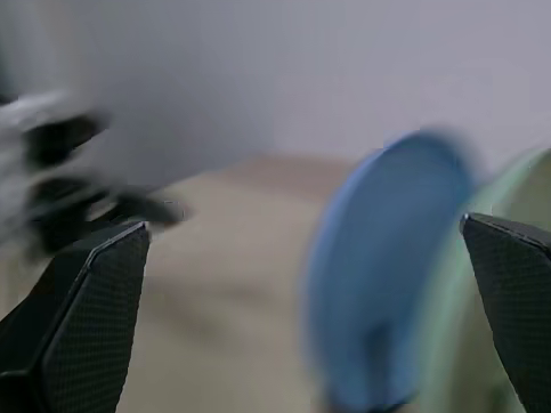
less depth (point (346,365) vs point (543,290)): point (543,290)
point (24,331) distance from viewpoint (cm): 6
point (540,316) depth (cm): 8
